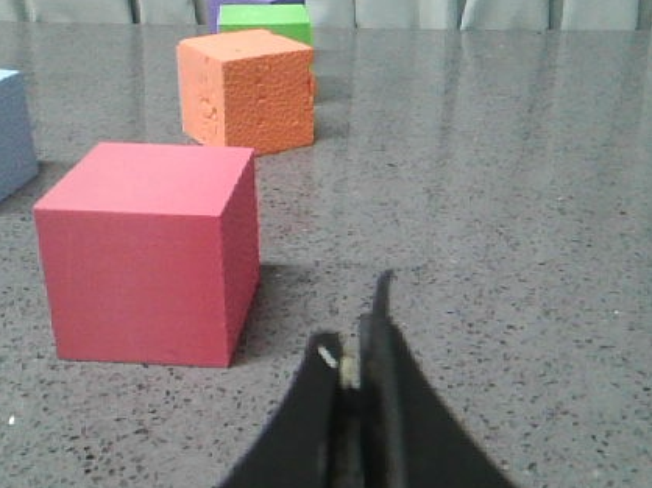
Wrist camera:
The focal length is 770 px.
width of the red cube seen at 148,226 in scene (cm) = 8.1
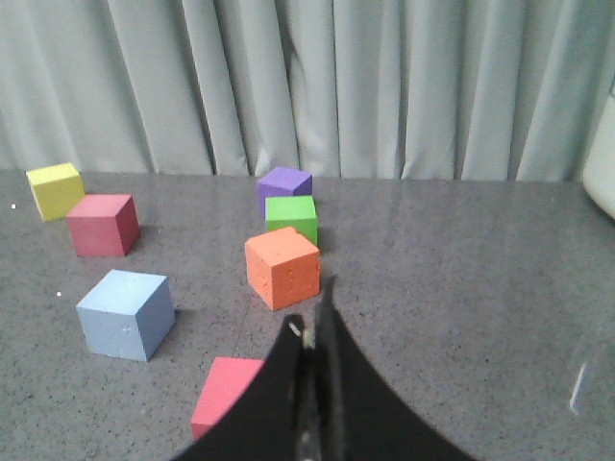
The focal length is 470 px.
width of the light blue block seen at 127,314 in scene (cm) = 9.3
